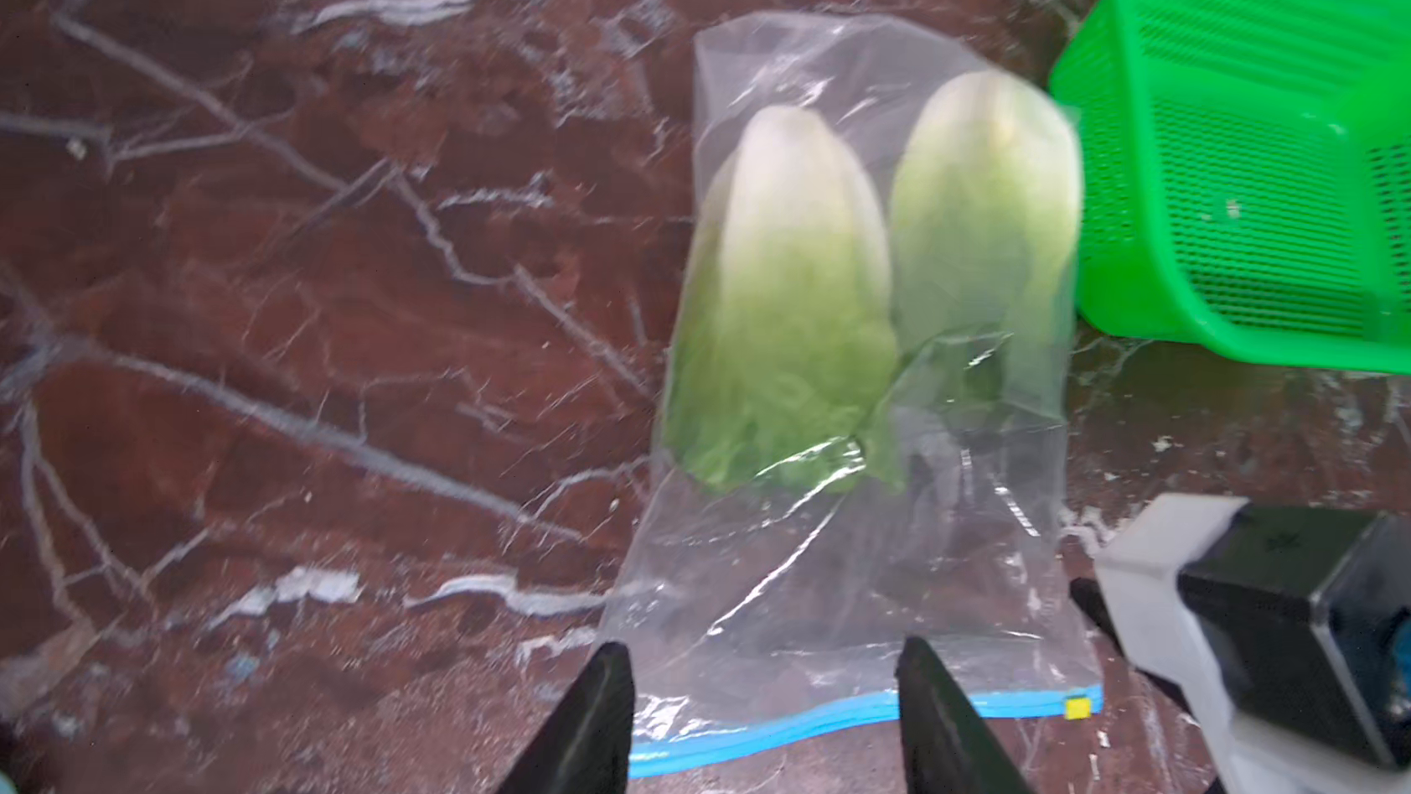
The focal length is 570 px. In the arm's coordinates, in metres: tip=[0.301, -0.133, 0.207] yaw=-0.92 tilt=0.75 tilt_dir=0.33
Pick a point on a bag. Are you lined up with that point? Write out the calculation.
Bag: pixel (903, 157)
Spot straight below the gripper: (658, 556)
Error right in the picture ≈ 0.109 m
Error up in the picture ≈ 0.185 m
Picture right, in the arm's axes = (cos(yaw), sin(yaw)) = (cos(-0.92), sin(-0.92)) = (0.606, -0.796)
Picture up, in the arm's axes = (-sin(yaw), cos(yaw)) = (0.796, 0.606)
Move = error right * picture right + error up * picture up = 0.109 * (0.606, -0.796) + 0.185 * (0.796, 0.606) = (0.213, 0.025) m
Goal = tip + move = (0.301, -0.133) + (0.213, 0.025) = (0.514, -0.108) m
Length of the move = sqrt(0.213^2 + 0.025^2) = 0.214 m
Lined up (within 0.02 m)? 0.214 >= 0.02, so no
